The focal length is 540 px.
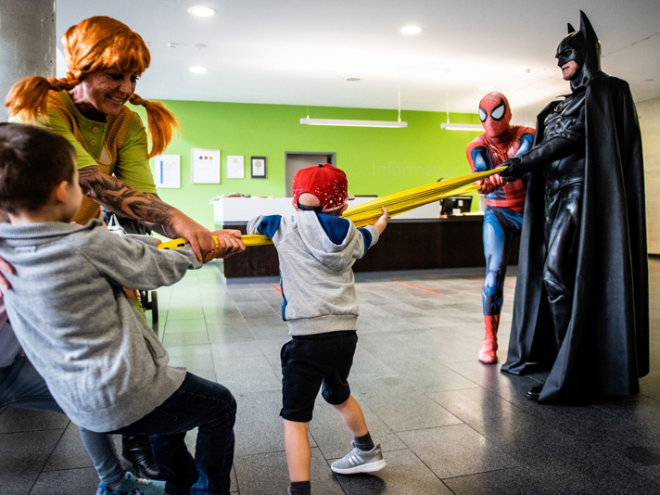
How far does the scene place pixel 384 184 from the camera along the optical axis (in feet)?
41.7

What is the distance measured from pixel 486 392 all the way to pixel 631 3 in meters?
6.13

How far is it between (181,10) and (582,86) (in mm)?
5449

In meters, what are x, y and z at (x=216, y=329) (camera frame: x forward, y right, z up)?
(4.56, -0.97, -0.70)

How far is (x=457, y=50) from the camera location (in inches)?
333

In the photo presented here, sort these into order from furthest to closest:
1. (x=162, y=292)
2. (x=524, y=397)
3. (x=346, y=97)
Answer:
(x=346, y=97) → (x=162, y=292) → (x=524, y=397)

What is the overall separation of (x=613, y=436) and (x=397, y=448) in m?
0.93

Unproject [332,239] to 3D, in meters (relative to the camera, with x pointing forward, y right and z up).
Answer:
(1.72, 0.01, 0.03)

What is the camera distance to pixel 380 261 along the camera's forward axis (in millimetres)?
8950

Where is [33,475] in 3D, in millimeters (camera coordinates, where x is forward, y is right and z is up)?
(1977, -1094, -844)

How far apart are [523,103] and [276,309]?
8947 mm

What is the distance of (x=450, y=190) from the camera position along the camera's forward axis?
2.88m

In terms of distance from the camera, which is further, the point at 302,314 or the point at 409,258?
the point at 409,258

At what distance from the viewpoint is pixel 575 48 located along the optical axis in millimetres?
2780

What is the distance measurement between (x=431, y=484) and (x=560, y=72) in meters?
9.41

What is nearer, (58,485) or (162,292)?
(58,485)

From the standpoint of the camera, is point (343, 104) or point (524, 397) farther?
point (343, 104)

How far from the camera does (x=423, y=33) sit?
7702 mm

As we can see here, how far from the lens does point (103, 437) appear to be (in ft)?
5.42

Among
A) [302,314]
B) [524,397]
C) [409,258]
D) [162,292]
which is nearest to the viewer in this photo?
[302,314]

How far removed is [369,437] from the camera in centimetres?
197

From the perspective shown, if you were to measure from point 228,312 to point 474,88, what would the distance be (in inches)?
310

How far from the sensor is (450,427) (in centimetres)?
240
